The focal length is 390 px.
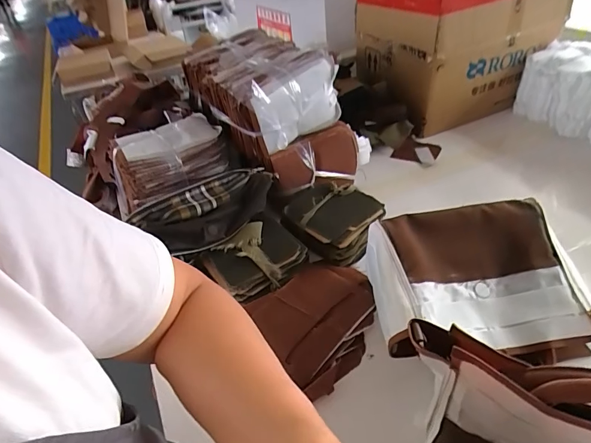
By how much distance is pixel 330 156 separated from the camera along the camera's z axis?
2.576 ft

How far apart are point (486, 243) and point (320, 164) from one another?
1.198 feet

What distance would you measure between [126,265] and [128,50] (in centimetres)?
213.3

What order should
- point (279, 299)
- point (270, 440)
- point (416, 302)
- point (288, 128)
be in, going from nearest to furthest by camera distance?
point (270, 440) → point (416, 302) → point (279, 299) → point (288, 128)

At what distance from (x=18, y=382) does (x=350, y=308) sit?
443 mm

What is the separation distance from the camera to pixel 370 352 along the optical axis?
1.737ft

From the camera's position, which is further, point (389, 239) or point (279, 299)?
point (279, 299)

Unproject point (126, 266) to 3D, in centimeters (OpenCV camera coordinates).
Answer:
(-11.0, 2.9, 25.5)

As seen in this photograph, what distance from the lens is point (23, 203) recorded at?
0.637 ft

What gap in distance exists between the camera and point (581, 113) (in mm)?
848

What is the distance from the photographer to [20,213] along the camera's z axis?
0.189 metres

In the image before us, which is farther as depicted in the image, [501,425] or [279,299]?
[279,299]

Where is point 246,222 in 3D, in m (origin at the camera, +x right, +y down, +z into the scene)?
(-0.082, 0.002, 0.645)

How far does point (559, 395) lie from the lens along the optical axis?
256 millimetres

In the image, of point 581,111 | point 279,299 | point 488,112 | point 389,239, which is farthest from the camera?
point 488,112

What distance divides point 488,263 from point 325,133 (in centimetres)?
39.1

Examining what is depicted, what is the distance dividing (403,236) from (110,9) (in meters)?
2.287

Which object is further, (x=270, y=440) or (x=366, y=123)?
(x=366, y=123)

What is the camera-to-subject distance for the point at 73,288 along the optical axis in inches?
8.48

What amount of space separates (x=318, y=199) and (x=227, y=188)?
162mm

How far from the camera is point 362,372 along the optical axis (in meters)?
0.510

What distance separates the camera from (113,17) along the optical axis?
7.011 ft

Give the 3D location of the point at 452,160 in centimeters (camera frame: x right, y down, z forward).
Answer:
(34.0, -13.2, 84.8)
